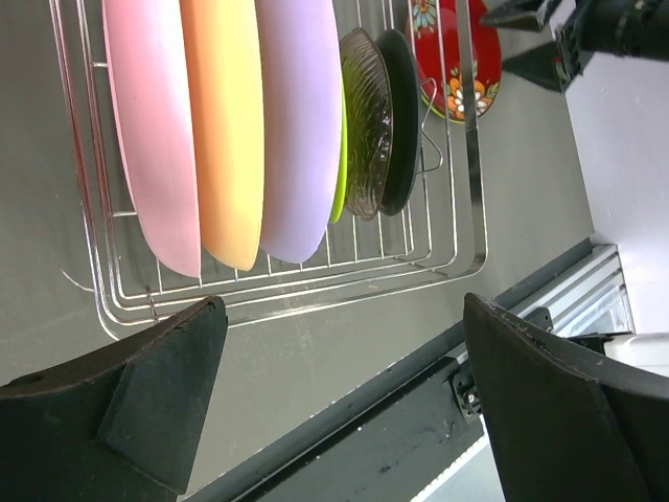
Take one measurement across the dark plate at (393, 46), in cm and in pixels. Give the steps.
True size ≈ 13.3 cm
Opposite edges: (397, 30), (401, 209)
Apparent size = √((401 - 397)² + (209 - 30)²) = 179 px
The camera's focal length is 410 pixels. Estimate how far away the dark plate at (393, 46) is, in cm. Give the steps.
Distance from the camera = focal length × true size / apparent size = 410 × 13.3 / 179 = 30.5 cm
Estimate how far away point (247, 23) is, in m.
0.16
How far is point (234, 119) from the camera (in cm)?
16.9
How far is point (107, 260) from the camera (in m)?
0.32
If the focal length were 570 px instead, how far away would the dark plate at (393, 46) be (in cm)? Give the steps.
Distance from the camera = focal length × true size / apparent size = 570 × 13.3 / 179 = 42.4 cm
